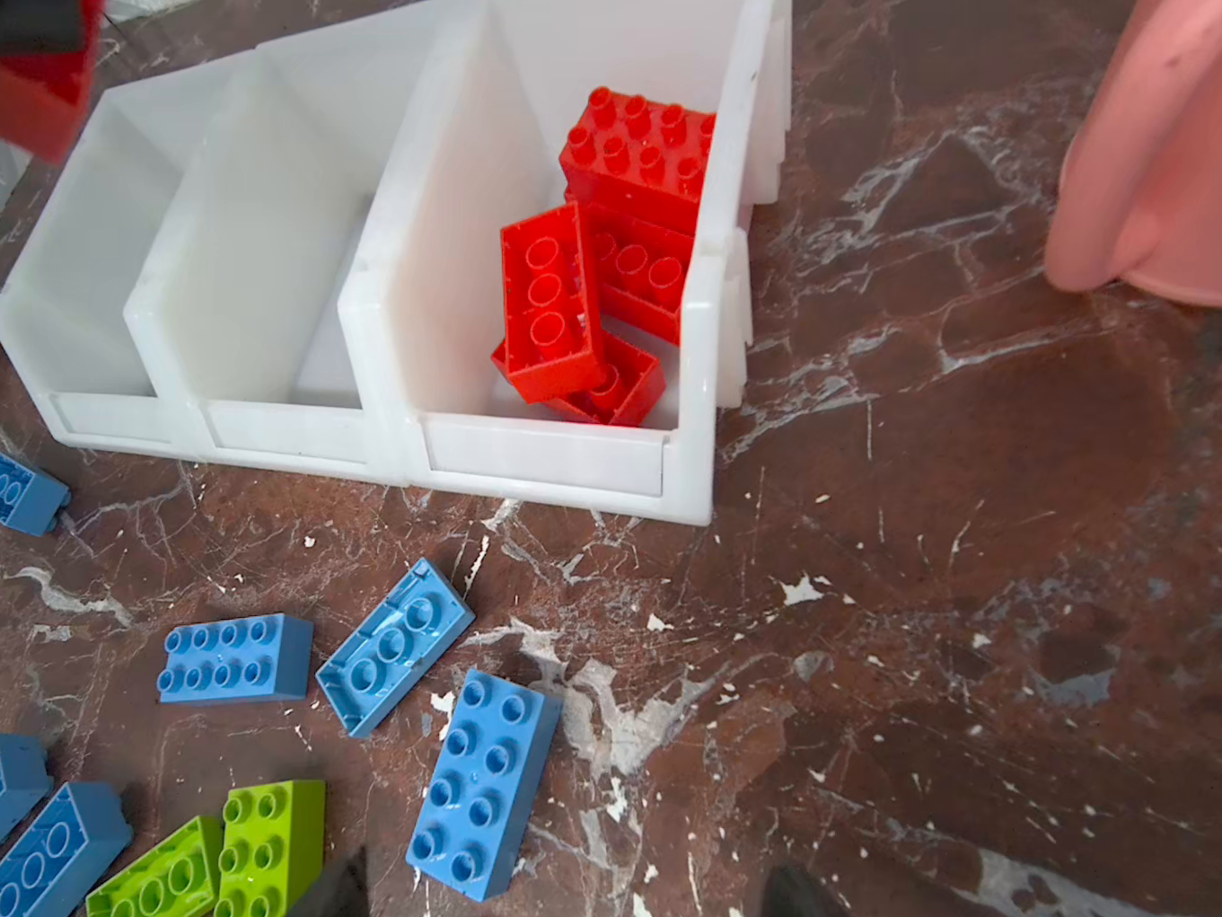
how wide would u say one of the legos is
[centimetres] Format: JSON
=> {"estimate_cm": 3.5}
